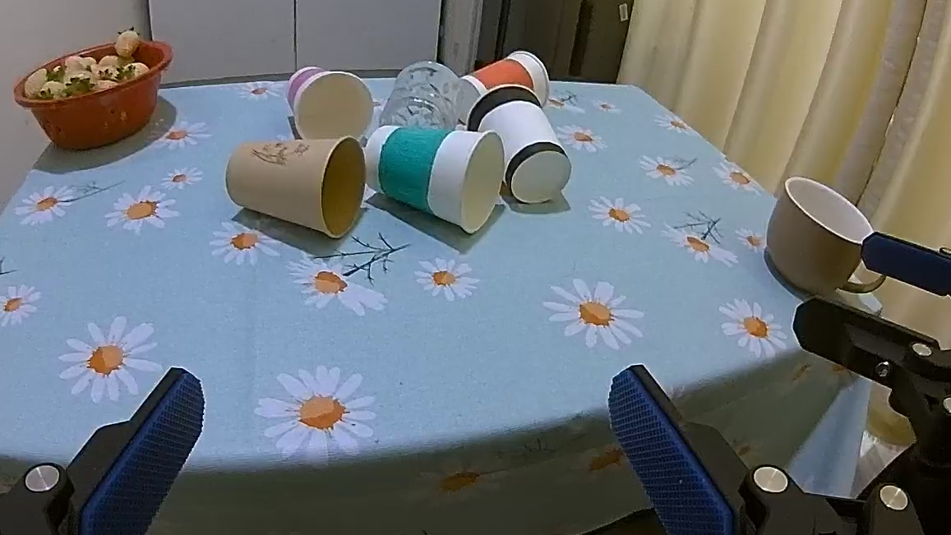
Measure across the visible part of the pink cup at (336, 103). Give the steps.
Physical size ~ 7.9 cm
Endpoints: (288, 103), (374, 103)
Size in pixels = 374 - 288 = 86 px
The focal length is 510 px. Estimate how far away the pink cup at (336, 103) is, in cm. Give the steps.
Distance from the camera = focal length * physical size / size in pixels = 510 * 7.9 / 86 = 46.8 cm
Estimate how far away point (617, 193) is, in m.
0.441
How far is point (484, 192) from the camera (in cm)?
37.0
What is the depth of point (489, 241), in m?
0.370
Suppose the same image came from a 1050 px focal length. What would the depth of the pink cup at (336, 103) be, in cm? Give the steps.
Distance from the camera = focal length * physical size / size in pixels = 1050 * 7.9 / 86 = 96.5 cm
